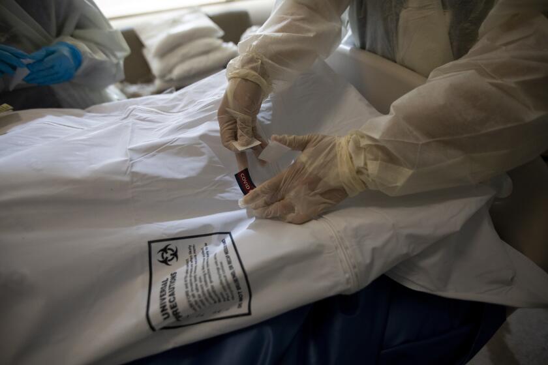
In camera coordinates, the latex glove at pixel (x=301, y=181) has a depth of 48.8 centimetres.
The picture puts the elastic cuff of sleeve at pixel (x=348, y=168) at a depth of 46.6 centimetres.
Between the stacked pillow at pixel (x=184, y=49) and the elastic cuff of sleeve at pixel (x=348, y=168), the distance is 106.6 centimetres.
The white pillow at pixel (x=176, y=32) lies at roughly 127.3 centimetres from the camera.
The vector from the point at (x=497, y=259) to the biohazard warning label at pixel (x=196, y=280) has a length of 41.0 centimetres.
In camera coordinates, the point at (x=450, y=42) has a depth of 52.5 centimetres.
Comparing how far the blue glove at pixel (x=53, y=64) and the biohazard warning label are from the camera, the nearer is the biohazard warning label.
